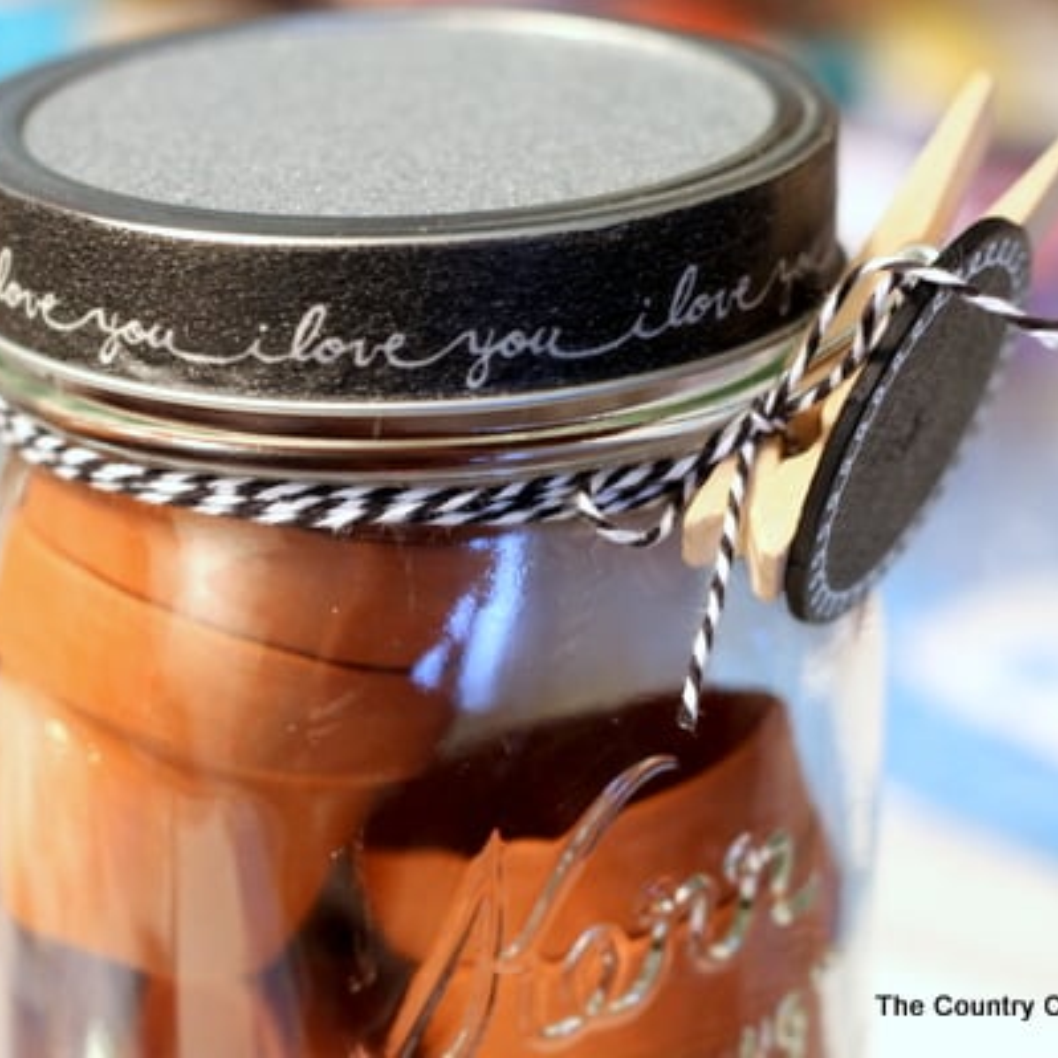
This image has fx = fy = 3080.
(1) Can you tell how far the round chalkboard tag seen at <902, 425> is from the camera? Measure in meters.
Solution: 0.319
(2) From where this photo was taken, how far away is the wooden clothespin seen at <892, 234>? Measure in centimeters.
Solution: 32.8
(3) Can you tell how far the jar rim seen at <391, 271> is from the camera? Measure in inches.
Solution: 11.6
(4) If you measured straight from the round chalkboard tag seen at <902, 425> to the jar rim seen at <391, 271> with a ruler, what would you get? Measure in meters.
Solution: 0.060
